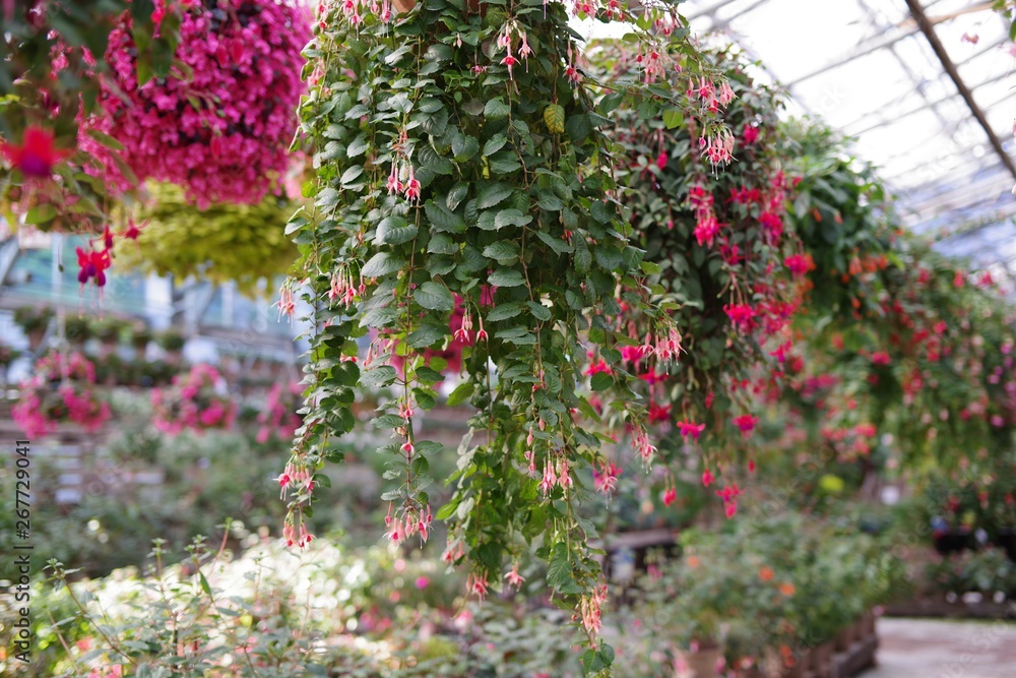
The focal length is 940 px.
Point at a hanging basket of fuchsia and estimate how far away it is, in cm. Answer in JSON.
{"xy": [60, 396], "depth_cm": 483.8}
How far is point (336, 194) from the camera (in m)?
2.264
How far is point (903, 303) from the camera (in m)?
4.262
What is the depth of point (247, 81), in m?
2.735
